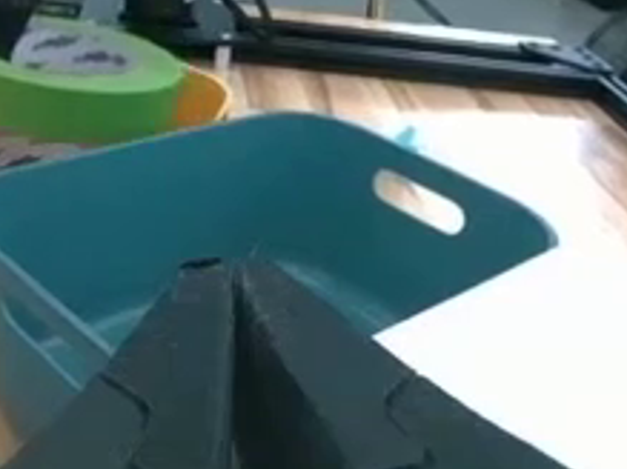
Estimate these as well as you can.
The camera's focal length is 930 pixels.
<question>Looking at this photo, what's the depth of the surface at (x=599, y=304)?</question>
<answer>Roughly 33.9 centimeters.</answer>
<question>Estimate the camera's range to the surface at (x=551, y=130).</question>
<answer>Roughly 71.6 centimeters.</answer>
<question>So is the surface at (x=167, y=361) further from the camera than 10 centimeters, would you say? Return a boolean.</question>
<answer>False</answer>
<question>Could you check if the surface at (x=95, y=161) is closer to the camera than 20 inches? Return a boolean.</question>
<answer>True</answer>
